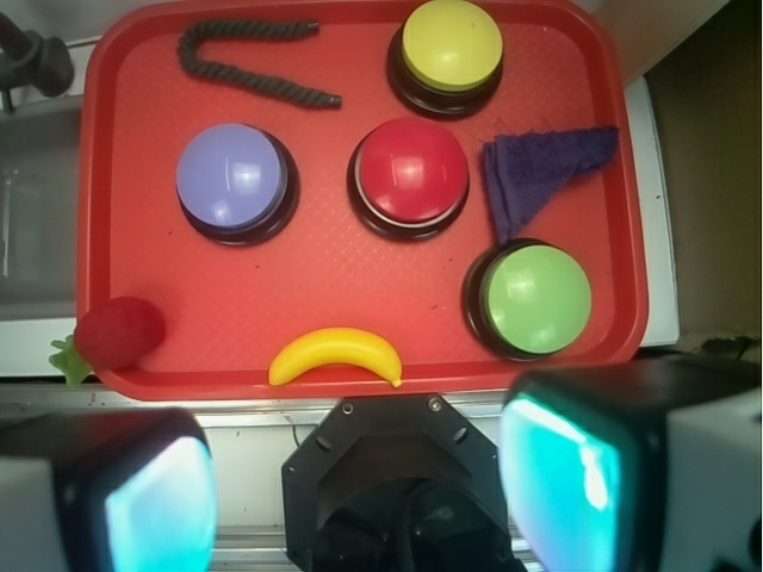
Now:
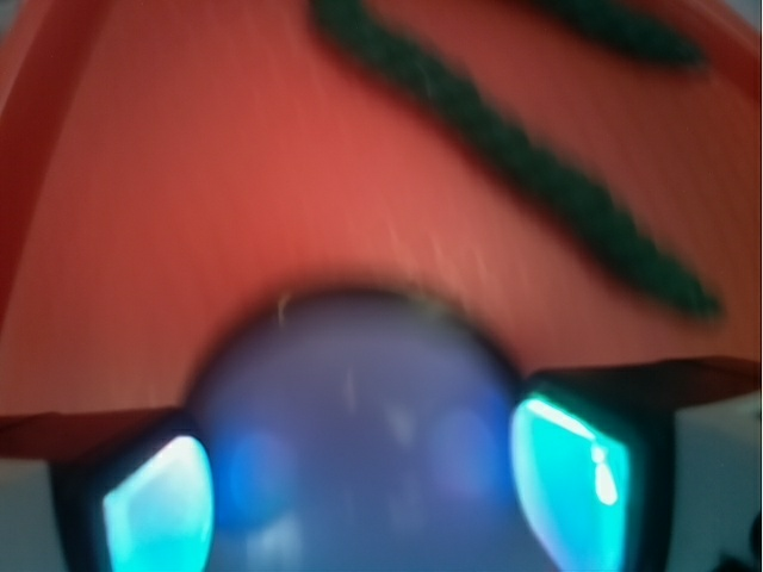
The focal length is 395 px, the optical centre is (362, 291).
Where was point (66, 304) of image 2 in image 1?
[142, 186]
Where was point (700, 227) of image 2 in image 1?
[352, 79]
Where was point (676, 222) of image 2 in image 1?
[341, 81]
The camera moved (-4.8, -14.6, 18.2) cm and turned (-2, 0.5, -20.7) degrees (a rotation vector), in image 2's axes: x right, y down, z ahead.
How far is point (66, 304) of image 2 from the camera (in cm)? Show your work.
Match in image 1: (142, 186)
Lens distortion: too large to triangulate
Depth ≈ 10.0 cm
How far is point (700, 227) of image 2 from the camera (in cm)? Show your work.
Match in image 1: (352, 79)
Lens distortion: too large to triangulate
Depth ≈ 10.6 cm
